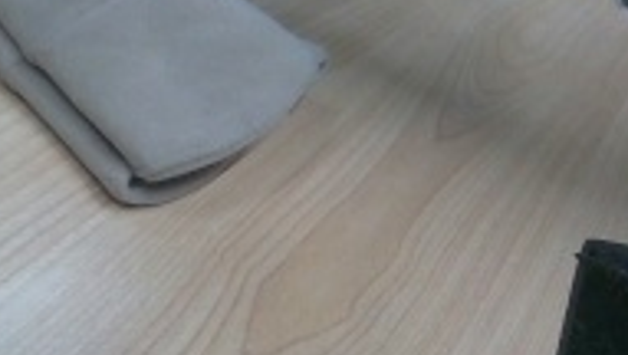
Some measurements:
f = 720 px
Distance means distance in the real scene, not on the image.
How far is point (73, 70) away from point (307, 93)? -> 85 mm
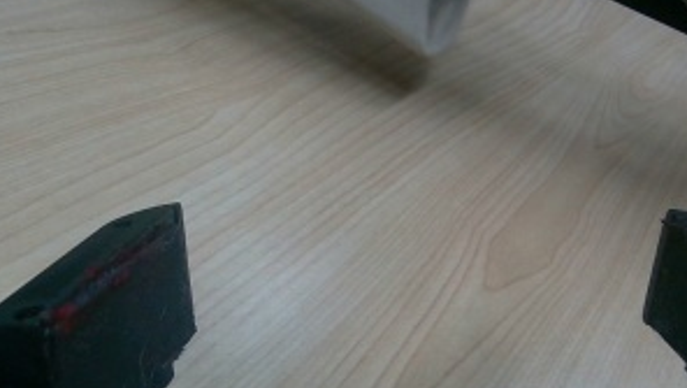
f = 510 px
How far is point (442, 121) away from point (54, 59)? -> 174 mm
